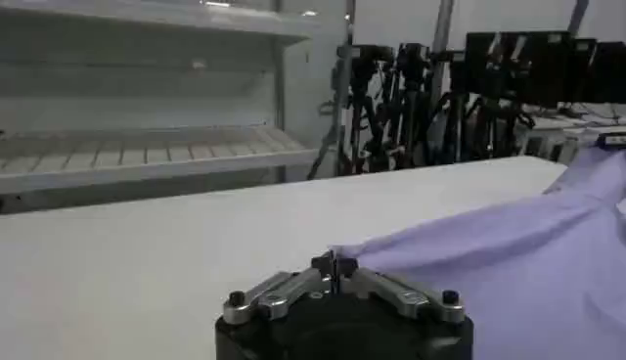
How much farther from the camera is the spot at pixel (286,40) than the spot at pixel (261,156)?
Answer:
0.8 feet
which one is more distant the spot at pixel (424,61) or the spot at pixel (449,151)
Answer:
The spot at pixel (449,151)
Which one is closer up, the spot at pixel (549,73) or the spot at pixel (415,63)?
Answer:
The spot at pixel (415,63)
